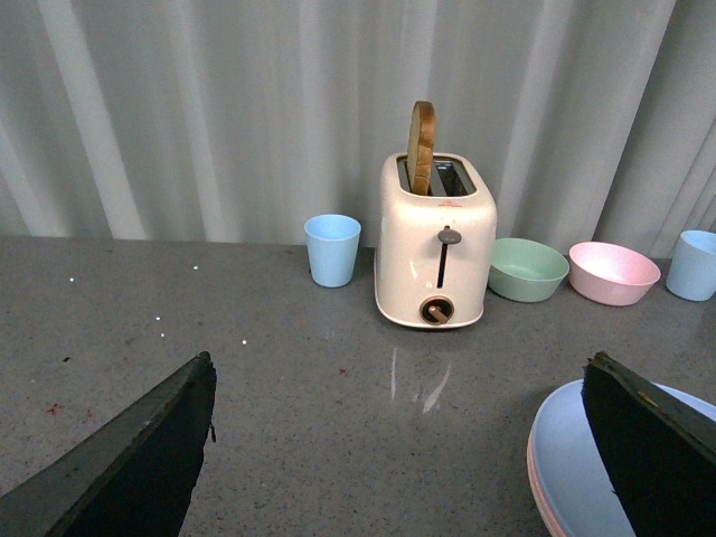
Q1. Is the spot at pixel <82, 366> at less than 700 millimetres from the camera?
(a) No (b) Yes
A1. b

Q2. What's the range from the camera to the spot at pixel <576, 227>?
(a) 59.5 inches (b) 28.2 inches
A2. b

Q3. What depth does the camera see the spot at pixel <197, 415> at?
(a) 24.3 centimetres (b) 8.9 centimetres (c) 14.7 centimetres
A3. b

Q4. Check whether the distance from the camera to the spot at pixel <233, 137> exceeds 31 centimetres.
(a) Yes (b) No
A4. a

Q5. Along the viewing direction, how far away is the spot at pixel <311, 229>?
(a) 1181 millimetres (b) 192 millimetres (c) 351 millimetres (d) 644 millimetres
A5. d

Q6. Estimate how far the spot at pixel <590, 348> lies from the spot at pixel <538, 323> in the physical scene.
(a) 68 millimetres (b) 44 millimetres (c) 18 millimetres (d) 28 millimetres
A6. a

